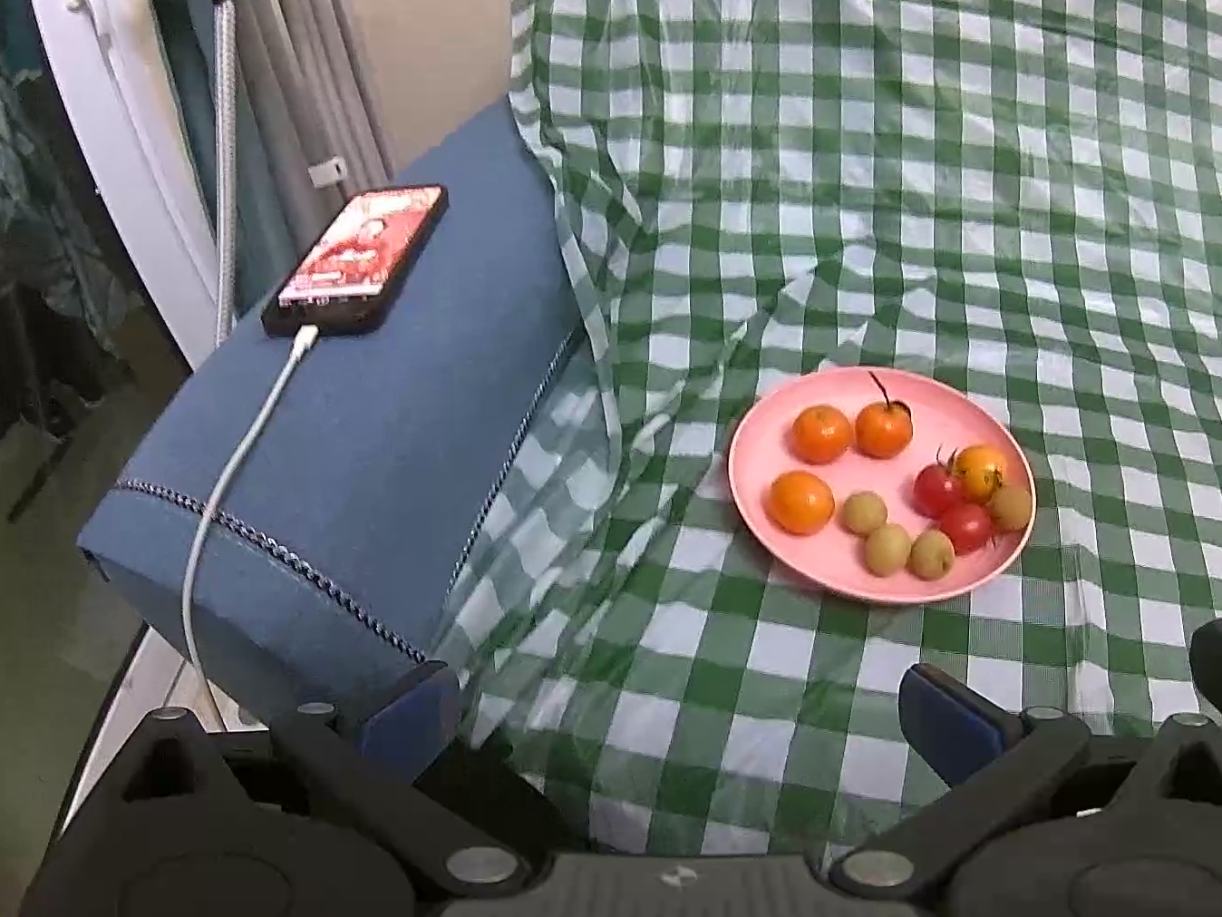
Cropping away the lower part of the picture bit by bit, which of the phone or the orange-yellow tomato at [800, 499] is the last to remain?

the phone

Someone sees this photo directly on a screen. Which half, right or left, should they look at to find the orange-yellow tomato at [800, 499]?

right

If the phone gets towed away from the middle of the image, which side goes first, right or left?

left

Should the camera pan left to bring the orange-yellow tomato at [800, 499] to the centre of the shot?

no

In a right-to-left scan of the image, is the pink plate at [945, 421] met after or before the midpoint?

before

